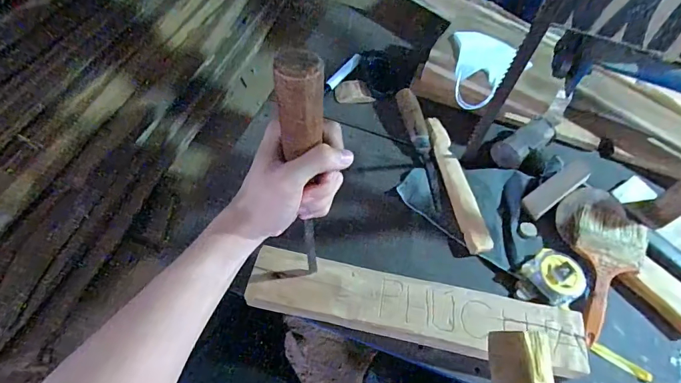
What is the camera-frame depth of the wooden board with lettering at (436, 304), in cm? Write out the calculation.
Edges: (250, 274), (586, 349)
Physical span across the view ≈ 40.4 cm
Apparent span = sqrt((586 - 250)^2 + (349 - 274)^2) = 344 px
Focal length ≈ 420 px
Depth = focal length * physical span / apparent span = 420 * 40.4 / 344 = 49.3 cm
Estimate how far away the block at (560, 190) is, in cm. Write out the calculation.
Edges: (526, 211), (587, 163)
Physical span across the view ≈ 11.1 cm
Apparent span = sqrt((587 - 526)^2 + (211 - 163)^2) = 78 px
Depth = focal length * physical span / apparent span = 420 * 11.1 / 78 = 59.8 cm
